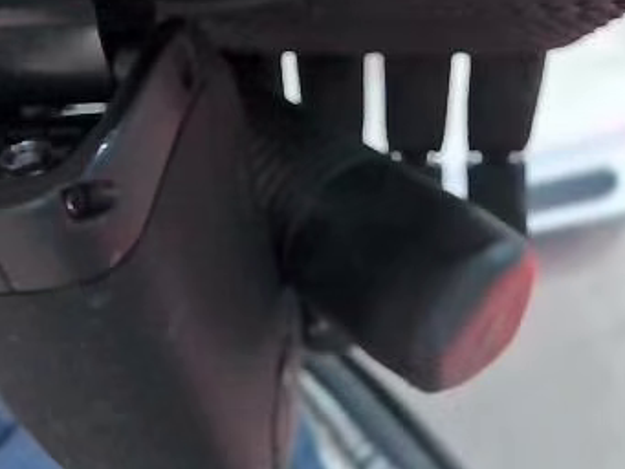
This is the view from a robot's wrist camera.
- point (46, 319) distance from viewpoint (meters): 0.065
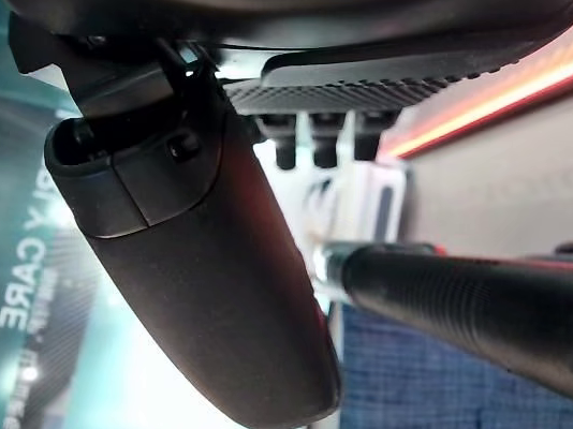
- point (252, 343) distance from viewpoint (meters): 0.068
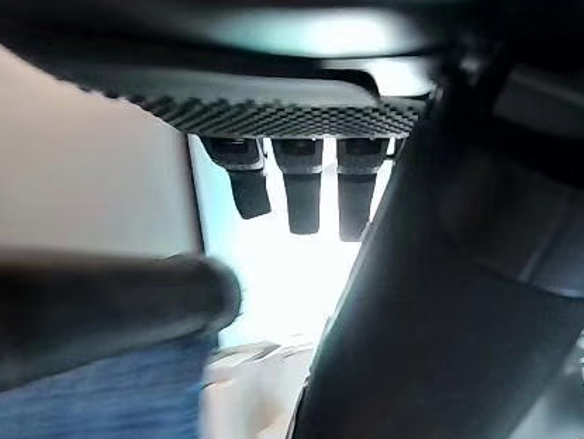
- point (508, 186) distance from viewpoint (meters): 0.037
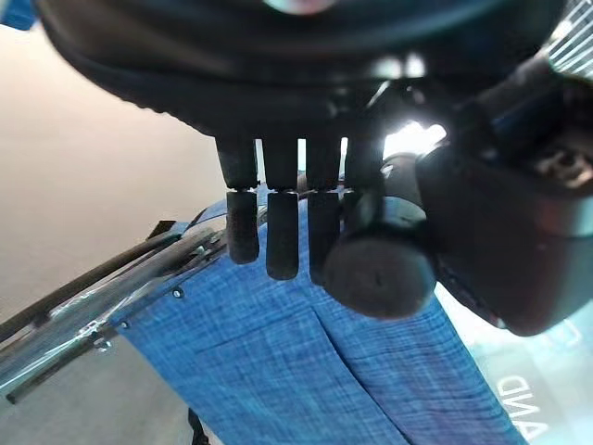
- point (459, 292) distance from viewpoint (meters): 0.065
